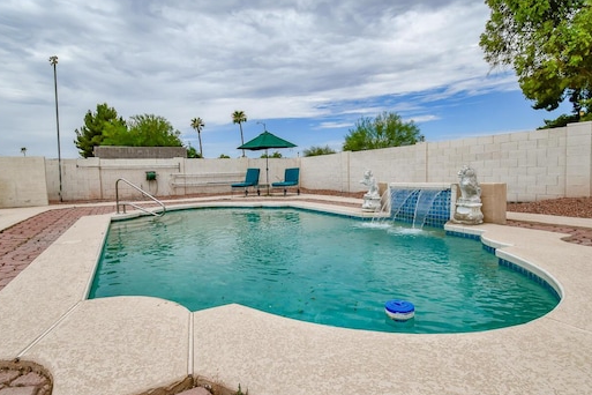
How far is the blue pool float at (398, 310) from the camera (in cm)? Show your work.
Endpoints: (384, 310), (415, 310)
Physical span: about 23.9 cm
Span in the image = 415 - 384 = 31 px
Focal length: about 310 px
Depth = focal length * physical span / span in the image = 310 * 23.9 / 31 = 239.0 cm
